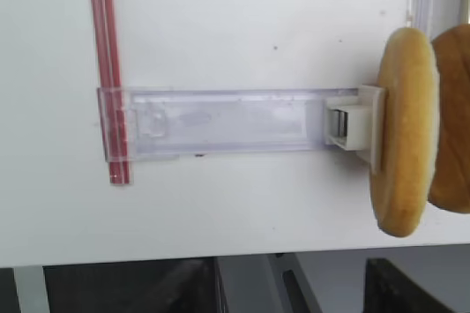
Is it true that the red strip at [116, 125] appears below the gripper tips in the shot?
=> no
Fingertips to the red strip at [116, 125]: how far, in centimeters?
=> 15.8
